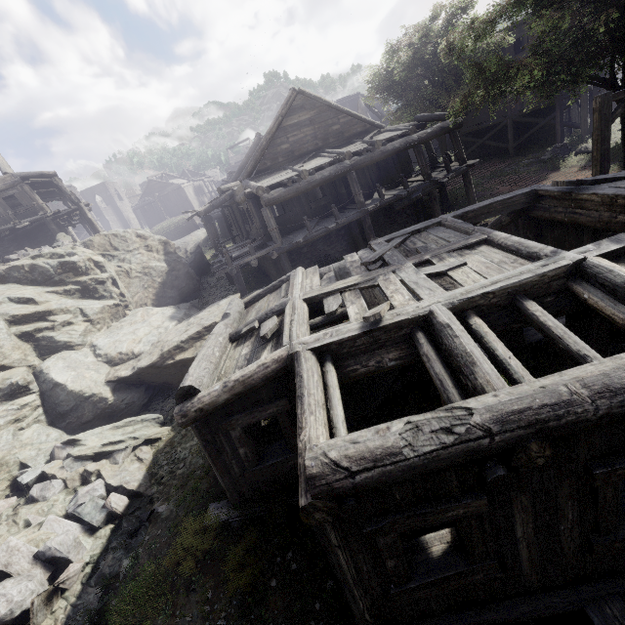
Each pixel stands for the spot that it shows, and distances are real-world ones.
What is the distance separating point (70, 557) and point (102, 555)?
0.55 m

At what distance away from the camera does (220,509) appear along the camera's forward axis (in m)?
6.68

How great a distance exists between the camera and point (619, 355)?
305 cm

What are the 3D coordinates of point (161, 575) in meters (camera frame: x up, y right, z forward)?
(-4.95, -2.84, 5.88)

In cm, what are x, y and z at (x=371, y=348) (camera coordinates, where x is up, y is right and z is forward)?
(-57, 95, 502)

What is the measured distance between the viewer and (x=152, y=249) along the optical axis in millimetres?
18734

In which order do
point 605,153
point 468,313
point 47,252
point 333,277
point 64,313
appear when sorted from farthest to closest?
point 47,252 > point 64,313 > point 605,153 > point 333,277 > point 468,313

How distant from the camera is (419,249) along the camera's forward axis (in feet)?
23.7

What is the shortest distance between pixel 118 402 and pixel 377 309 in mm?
9814

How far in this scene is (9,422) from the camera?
943 cm

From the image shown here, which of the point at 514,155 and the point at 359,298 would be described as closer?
the point at 359,298

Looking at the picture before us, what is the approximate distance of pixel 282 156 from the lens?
631 inches

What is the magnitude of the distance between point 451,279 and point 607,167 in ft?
26.7

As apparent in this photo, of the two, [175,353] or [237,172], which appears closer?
[175,353]

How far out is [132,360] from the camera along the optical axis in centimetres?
1127

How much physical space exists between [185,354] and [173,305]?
9748 mm

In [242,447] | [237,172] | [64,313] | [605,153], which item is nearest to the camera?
[242,447]

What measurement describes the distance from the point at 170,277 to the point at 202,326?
9.90 meters

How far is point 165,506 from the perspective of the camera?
7301 millimetres

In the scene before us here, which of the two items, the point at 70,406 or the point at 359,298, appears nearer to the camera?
the point at 359,298

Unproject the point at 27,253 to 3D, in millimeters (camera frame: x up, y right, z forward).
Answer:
(2895, -13949, 15312)

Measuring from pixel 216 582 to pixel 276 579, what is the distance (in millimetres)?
1178

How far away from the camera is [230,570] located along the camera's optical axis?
17.9 ft
